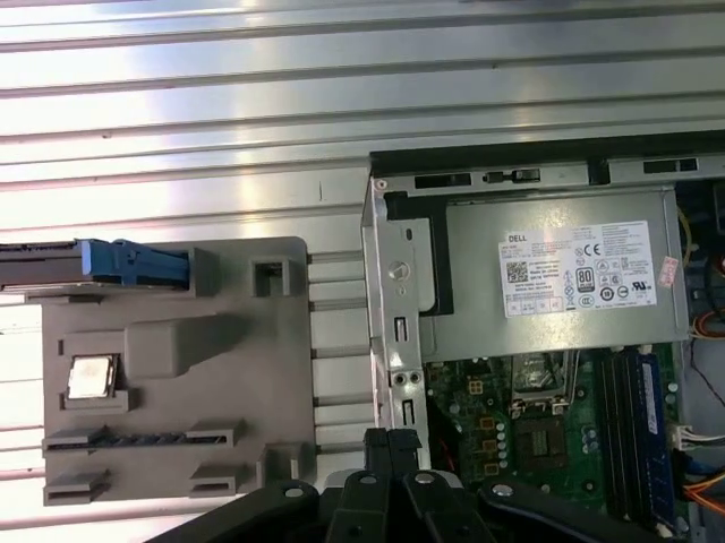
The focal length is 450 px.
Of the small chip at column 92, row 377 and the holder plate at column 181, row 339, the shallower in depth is the holder plate.
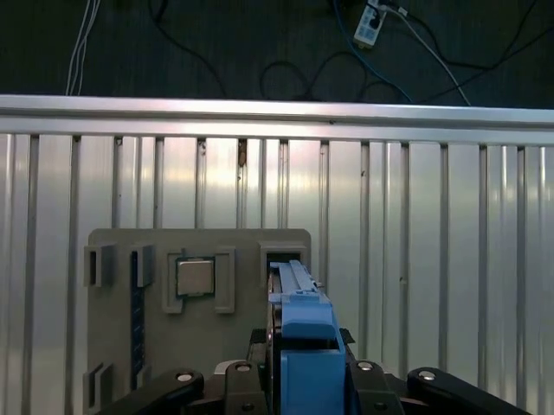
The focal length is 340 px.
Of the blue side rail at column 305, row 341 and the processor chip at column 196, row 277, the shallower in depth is the blue side rail.
